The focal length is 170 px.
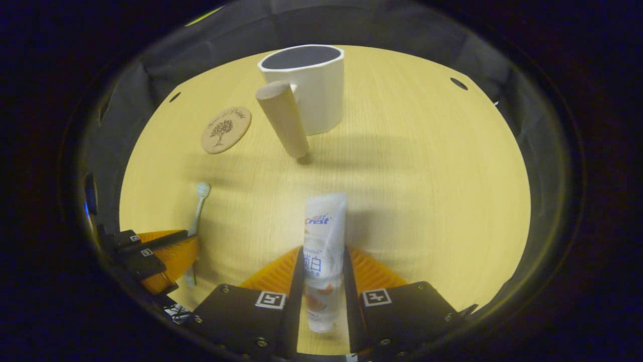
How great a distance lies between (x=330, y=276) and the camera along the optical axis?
107 mm

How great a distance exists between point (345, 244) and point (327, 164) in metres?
0.092

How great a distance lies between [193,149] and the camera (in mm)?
192

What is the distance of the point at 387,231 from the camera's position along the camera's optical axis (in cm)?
14.3

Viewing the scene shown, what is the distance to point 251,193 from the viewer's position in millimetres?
165

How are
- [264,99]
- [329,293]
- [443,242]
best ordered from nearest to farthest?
[264,99] < [329,293] < [443,242]

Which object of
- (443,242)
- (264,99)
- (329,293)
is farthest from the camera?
(443,242)

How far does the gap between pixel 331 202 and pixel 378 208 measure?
0.183 feet

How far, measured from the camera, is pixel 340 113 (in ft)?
0.532

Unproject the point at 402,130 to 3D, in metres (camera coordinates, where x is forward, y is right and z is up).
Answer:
(0.168, 0.098, 0.077)

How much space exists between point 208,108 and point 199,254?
11.17 inches

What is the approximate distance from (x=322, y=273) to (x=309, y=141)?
5.95 inches

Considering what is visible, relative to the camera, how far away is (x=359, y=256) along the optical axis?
4.76 inches

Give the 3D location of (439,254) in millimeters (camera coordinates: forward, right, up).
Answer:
(128, 132, -87)

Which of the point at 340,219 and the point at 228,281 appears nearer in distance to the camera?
the point at 340,219

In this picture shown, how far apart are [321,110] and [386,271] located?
16.2 cm

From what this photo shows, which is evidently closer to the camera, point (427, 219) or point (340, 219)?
point (340, 219)

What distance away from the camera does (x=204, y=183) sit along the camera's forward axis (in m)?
0.173

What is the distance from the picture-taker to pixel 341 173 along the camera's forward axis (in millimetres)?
162

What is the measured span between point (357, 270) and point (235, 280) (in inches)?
5.86

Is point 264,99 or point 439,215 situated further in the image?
point 439,215

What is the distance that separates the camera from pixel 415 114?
0.173 m

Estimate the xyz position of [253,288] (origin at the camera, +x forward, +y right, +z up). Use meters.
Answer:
(0.073, -0.042, -0.072)
